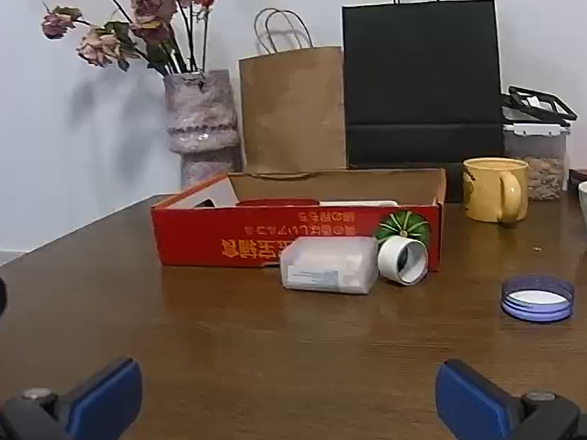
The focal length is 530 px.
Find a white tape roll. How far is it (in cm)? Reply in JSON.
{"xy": [404, 260], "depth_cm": 50.0}
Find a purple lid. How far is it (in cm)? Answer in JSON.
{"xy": [537, 298], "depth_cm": 41.5}
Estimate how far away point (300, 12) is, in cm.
91.0
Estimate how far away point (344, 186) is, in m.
0.75
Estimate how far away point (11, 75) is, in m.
1.16
